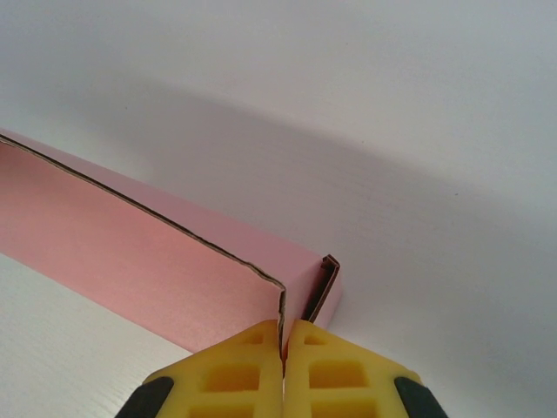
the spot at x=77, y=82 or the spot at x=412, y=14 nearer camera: the spot at x=412, y=14
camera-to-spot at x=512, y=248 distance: 18.2 cm
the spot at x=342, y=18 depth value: 25.1 cm
